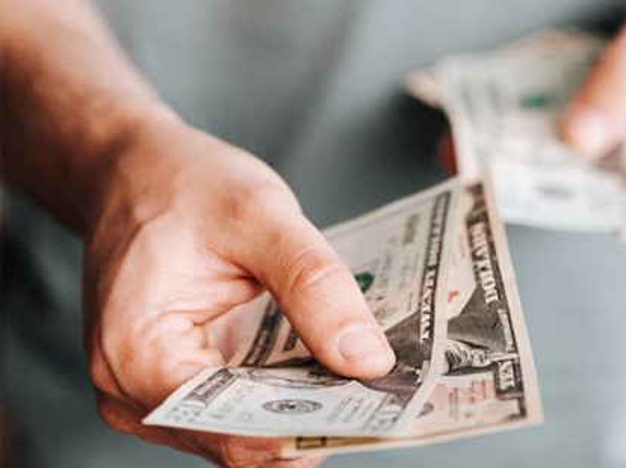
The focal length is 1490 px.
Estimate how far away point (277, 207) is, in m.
0.49
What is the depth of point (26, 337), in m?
0.69
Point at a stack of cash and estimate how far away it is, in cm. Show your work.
Position in the image: (422, 326)
Endpoints: (147, 423), (513, 275)
Span in pixels = sqrt((513 - 147)^2 + (423 - 275)^2) = 395 px
Physical span: about 13.0 cm
Distance = focal length * physical span / span in pixels = 1490 * 13.0 / 395 = 49.0 cm
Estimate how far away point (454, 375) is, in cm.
48.6
